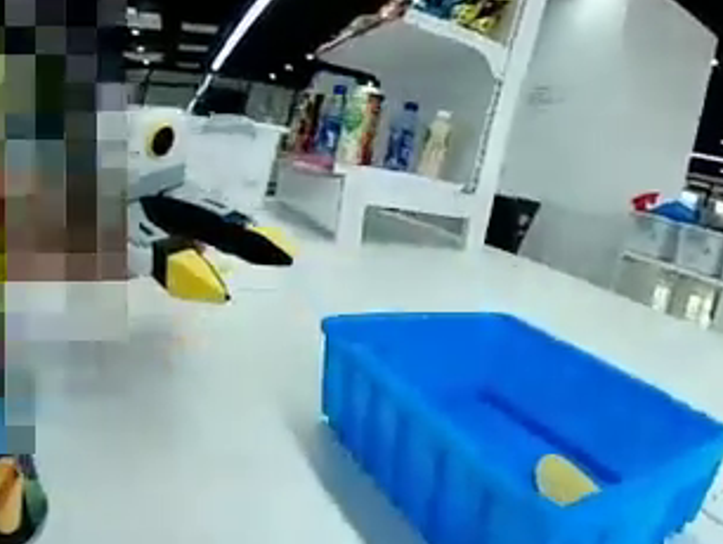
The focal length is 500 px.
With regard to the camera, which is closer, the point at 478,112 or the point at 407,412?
the point at 407,412

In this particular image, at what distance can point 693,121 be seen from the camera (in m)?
2.909

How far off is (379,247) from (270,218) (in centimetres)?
34.4

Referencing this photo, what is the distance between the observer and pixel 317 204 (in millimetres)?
1284

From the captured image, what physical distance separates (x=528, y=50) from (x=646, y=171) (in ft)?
7.125

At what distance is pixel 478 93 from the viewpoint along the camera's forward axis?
47.61 inches

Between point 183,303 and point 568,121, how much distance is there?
8.985ft

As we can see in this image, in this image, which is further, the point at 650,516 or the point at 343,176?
the point at 343,176

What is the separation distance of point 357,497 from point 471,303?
50.0cm

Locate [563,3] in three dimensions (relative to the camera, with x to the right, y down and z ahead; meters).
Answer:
(1.183, -1.885, 2.878)

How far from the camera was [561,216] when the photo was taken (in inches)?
81.51

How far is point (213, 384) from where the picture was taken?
0.386 metres

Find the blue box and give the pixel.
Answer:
[518, 460]

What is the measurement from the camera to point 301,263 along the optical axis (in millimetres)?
841

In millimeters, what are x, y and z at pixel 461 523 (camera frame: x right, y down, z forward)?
(40, 112, 201)

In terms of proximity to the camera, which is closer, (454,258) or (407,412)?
(407,412)

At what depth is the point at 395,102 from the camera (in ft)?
4.829

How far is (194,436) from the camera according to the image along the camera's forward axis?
31.1cm
